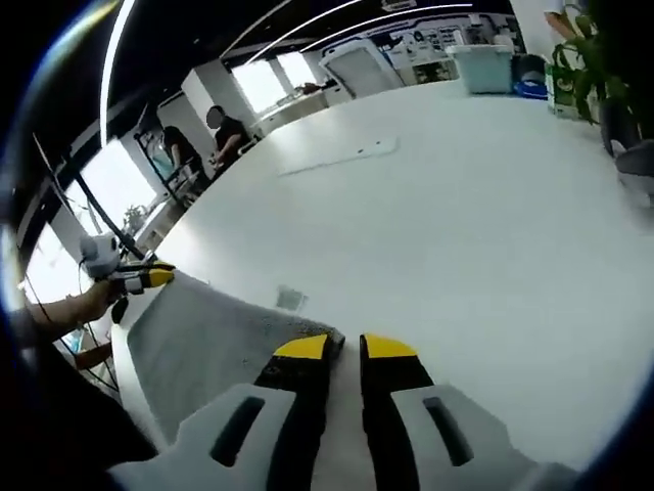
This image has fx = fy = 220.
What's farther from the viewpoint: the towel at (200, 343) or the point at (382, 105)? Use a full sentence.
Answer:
Out of the towel at (200, 343) and the point at (382, 105), the one further from the camera is the point at (382, 105).
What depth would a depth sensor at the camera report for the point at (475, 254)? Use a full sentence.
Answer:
The point at (475, 254) has a depth from the camera of 135 mm.
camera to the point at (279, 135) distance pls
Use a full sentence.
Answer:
The scene depth at the point at (279, 135) is 804 mm.
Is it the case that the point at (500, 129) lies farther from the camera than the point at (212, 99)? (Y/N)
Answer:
N
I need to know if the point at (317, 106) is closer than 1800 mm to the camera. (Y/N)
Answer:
N
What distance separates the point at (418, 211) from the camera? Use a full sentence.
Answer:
In this image, the depth of the point at (418, 211) is roughly 189 mm.
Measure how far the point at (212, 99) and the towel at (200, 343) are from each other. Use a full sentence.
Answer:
The towel at (200, 343) lies at a distance from the point at (212, 99) of about 4424 mm.
